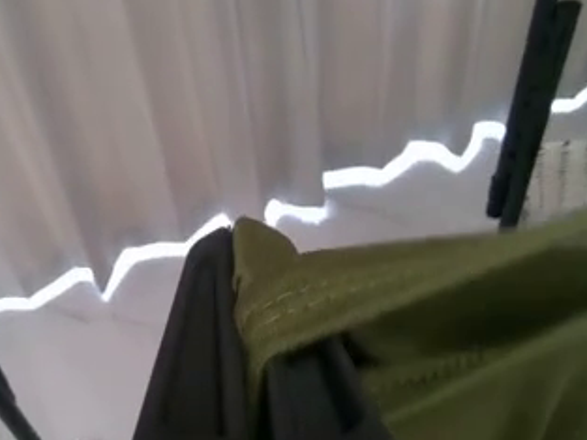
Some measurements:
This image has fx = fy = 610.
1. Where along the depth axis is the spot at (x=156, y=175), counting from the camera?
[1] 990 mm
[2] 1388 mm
2
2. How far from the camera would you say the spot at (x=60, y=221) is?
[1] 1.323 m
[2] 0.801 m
1
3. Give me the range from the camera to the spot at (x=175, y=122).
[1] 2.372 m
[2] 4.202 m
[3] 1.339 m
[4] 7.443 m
3
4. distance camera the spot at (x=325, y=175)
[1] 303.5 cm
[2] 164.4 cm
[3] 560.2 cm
2
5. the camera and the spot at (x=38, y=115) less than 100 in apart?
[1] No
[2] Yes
2
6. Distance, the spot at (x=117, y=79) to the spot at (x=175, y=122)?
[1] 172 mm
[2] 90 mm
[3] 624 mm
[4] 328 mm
1
